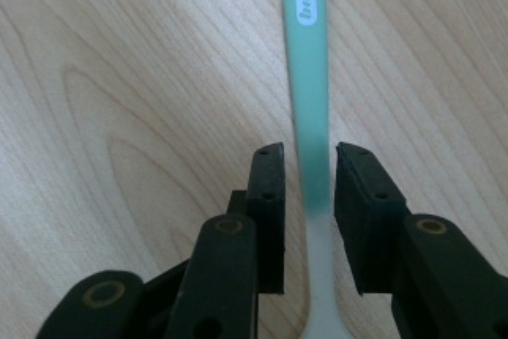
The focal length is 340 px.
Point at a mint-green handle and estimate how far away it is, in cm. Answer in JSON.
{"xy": [306, 35], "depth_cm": 12.0}
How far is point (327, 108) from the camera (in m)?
0.123
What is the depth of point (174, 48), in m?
0.121
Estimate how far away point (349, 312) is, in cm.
12.8
